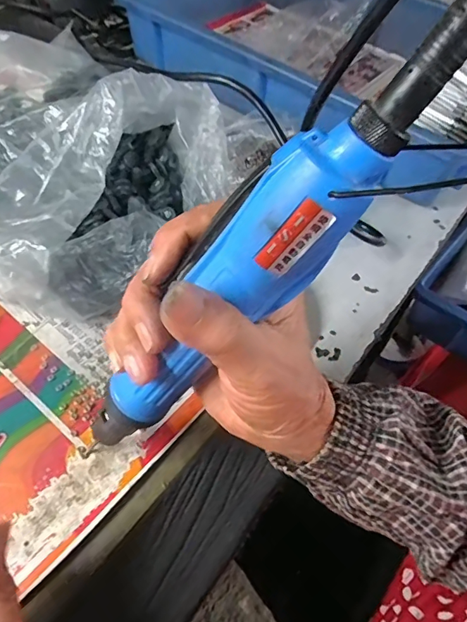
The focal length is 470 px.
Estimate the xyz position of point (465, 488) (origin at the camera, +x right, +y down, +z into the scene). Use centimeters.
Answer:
(11.8, 9.0, 24.3)

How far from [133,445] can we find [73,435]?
3.8 cm

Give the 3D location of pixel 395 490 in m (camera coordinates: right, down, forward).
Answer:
(0.080, 0.088, 0.236)

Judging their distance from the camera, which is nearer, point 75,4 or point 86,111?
point 86,111

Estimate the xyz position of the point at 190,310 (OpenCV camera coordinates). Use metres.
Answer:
(-0.014, 0.000, 0.159)

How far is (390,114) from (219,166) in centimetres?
26.1

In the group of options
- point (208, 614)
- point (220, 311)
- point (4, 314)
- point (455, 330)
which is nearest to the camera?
point (220, 311)

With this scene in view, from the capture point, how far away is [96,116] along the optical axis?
0.360m

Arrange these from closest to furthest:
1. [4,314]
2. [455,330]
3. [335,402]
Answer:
[335,402], [4,314], [455,330]

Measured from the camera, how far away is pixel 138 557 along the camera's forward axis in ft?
0.830

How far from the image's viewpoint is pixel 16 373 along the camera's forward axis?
317mm

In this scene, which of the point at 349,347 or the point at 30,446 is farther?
the point at 349,347

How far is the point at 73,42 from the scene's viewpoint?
0.484 meters

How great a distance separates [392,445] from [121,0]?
1.790 ft

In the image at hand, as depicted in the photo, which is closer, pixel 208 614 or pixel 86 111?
pixel 86 111

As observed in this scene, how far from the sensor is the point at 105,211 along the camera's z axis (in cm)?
38.2

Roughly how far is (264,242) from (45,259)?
0.208 meters

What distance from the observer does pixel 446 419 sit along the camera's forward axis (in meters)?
0.279

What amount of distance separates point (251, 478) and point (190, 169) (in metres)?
0.230

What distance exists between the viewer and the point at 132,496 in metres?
0.274

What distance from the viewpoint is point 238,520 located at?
0.888 feet

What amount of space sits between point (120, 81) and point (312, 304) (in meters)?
0.231

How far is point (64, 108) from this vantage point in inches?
14.86
